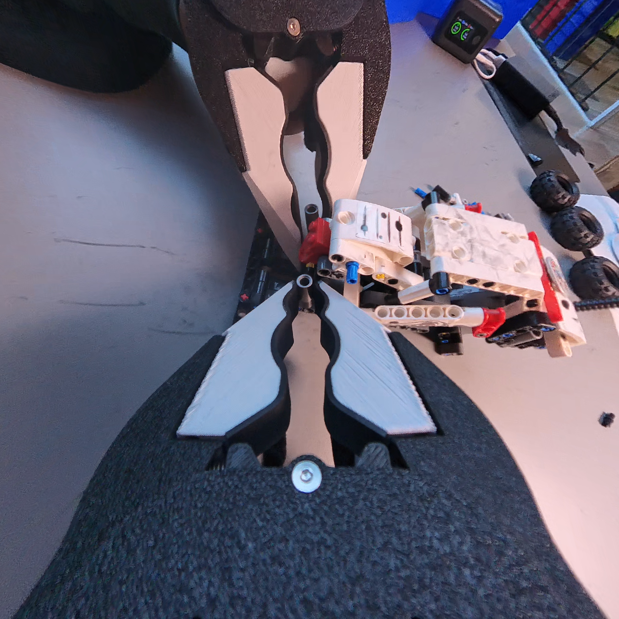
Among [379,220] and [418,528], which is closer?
[418,528]

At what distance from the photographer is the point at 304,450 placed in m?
0.14

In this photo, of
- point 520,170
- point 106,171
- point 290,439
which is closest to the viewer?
point 290,439

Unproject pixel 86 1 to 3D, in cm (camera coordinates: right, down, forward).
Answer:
(-15.2, -21.0, 17.7)

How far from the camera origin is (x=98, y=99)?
0.18 m

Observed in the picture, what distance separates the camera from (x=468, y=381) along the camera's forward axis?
19.9 centimetres

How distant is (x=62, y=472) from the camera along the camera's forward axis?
0.366 feet

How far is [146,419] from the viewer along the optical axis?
0.217 feet

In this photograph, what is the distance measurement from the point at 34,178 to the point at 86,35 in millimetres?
112

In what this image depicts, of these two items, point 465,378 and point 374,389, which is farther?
point 465,378

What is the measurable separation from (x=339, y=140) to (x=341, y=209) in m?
0.04

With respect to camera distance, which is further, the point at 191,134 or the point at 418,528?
the point at 191,134

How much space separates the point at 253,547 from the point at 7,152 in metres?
0.24

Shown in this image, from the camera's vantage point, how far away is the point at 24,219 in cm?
14.1

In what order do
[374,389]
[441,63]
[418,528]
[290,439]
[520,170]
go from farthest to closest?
[441,63], [520,170], [290,439], [374,389], [418,528]

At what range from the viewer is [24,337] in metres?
0.12

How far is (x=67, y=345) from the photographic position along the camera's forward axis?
0.420ft

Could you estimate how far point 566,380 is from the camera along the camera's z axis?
0.23 metres

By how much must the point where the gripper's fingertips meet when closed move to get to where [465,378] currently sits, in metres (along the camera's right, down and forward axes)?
(0.119, 0.067, 0.046)

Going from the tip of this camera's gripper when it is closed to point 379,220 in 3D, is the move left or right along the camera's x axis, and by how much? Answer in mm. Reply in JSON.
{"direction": "right", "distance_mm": 32}

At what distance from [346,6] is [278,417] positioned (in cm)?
16.8

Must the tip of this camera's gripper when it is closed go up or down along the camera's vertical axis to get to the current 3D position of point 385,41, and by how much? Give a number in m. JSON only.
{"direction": "up", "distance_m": 0.113}

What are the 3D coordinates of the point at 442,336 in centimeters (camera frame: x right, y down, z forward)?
(9.5, 1.9, 18.6)

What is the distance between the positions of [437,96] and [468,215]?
0.34m

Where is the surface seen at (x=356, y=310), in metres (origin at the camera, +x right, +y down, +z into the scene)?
(0.020, 0.001, 0.109)

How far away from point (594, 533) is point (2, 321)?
0.39m

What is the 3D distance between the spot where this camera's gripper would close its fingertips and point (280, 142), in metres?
0.07
